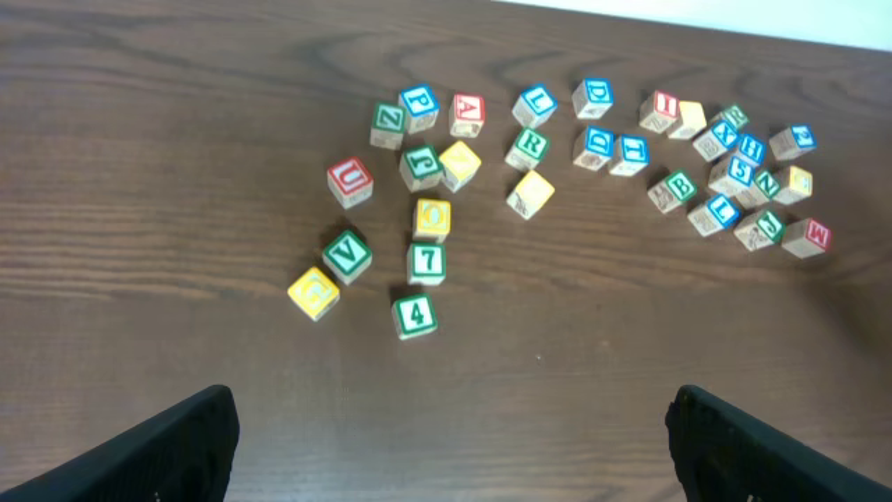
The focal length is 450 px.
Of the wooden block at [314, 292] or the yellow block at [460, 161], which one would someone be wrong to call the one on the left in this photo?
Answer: the yellow block
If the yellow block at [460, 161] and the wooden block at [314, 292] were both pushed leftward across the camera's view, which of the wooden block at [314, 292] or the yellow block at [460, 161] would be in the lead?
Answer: the wooden block
